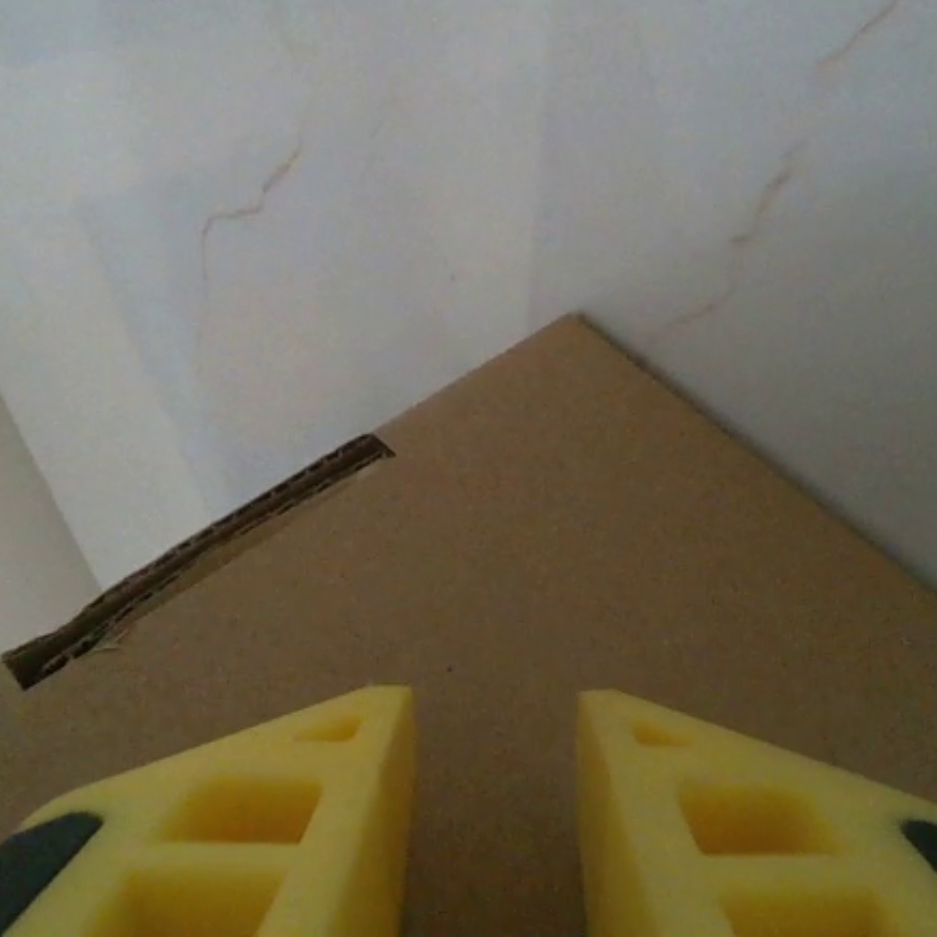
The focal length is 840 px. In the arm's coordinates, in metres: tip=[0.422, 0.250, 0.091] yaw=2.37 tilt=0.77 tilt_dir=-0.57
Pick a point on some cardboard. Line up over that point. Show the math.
Cardboard: pixel (548, 535)
Where the gripper would land: (810, 441)
Gap right in the image ≈ -0.021 m
Gap up in the image ≈ -0.006 m
Image right, in the arm's axes = (cos(yaw), sin(yaw)) = (cos(2.37), sin(2.37)) = (-0.717, 0.697)
Image up, in the arm's axes = (-sin(yaw), cos(yaw)) = (-0.697, -0.717)
Move = gap right · image right + gap up · image up = -0.021 · (-0.717, 0.697) + (-0.006) · (-0.697, -0.717) = (0.019, -0.010) m
Goal = tip + move = (0.422, 0.250) + (0.019, -0.010) = (0.441, 0.240) m
Length of the move = √(0.019² + (-0.010)²) = 0.021 m
Already lined up (within 0.02 m)? 0.021 ≥ 0.02, so no
